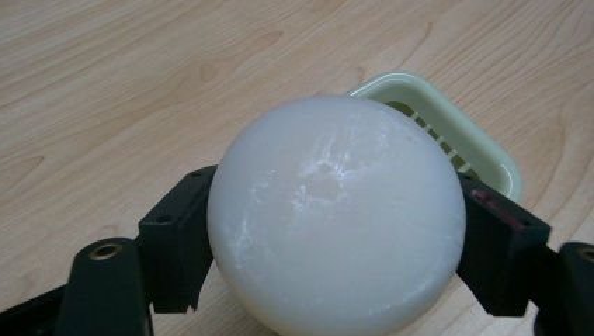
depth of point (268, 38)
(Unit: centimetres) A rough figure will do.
21
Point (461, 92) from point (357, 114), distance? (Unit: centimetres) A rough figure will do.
14
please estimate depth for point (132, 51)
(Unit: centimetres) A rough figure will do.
20
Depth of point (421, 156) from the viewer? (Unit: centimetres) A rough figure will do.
8
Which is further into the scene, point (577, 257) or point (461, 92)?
point (461, 92)
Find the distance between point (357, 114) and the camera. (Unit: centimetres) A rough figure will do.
8
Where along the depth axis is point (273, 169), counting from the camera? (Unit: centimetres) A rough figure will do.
7
